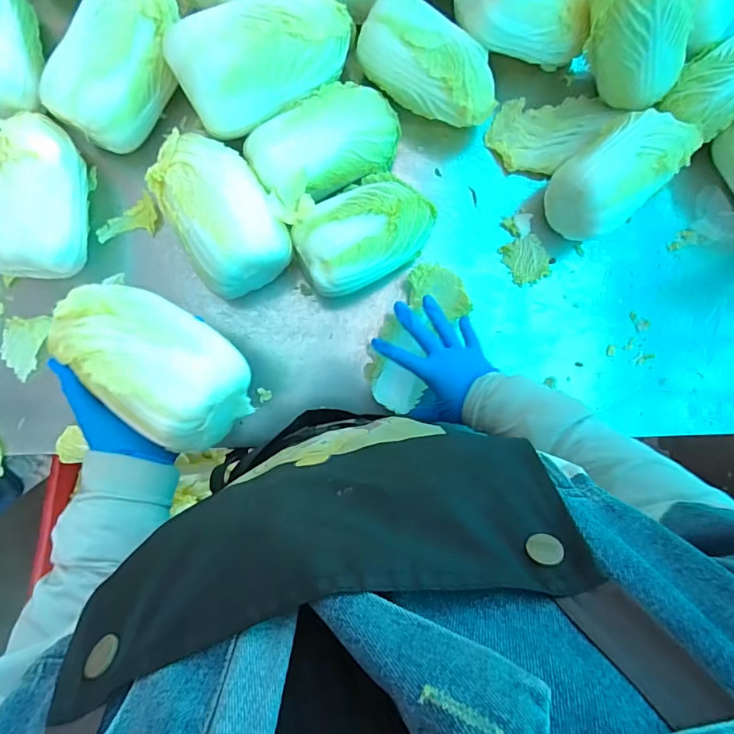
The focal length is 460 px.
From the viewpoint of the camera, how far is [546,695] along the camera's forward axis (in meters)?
0.144

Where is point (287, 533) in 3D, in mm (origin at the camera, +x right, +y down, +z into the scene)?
(-35, 74, 206)

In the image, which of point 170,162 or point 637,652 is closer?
point 637,652

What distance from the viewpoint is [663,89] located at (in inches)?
20.74

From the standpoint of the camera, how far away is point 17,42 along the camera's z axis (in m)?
0.468

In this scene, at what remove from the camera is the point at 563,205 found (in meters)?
0.526

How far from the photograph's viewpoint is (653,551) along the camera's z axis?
0.711 ft

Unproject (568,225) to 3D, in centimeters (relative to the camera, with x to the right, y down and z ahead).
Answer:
(23.2, -16.3, 53.4)

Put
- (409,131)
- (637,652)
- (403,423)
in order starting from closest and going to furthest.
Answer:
(637,652)
(403,423)
(409,131)

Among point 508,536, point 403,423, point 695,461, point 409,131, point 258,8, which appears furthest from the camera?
point 695,461

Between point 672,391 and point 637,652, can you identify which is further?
point 672,391

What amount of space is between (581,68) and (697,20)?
0.121m

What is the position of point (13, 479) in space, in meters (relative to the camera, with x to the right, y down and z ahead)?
(-0.811, 0.259, 1.064)

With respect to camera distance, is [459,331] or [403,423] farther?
[459,331]

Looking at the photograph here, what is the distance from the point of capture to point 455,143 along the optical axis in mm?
570

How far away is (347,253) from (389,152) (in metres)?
0.151

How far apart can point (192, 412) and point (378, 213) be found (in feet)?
0.879

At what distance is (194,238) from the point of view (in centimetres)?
45.7

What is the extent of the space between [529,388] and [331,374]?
9.02 inches

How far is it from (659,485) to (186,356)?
359 millimetres

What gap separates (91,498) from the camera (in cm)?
35.3

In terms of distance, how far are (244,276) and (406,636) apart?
1.259 feet

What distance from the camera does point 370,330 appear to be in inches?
21.85
